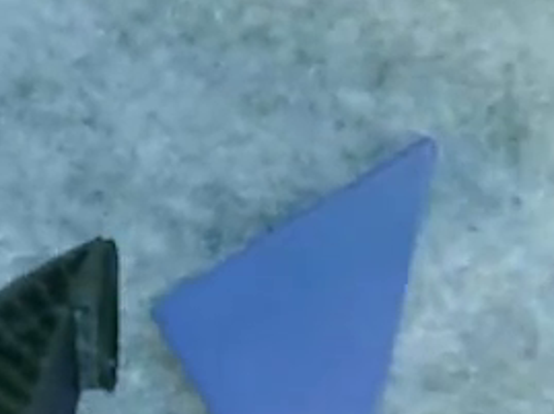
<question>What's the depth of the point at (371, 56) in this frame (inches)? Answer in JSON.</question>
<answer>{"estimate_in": 5.6}</answer>
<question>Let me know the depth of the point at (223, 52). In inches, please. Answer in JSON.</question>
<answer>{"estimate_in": 5.6}</answer>
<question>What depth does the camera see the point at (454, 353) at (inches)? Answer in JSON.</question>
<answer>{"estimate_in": 5.6}</answer>
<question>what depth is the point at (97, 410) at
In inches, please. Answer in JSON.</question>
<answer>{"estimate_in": 5.7}</answer>
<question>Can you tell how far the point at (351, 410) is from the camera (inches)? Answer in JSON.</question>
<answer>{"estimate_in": 5.5}</answer>
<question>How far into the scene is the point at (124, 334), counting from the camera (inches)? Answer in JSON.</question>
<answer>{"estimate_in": 5.7}</answer>
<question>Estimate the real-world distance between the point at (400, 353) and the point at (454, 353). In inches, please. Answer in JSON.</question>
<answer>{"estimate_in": 0.3}</answer>
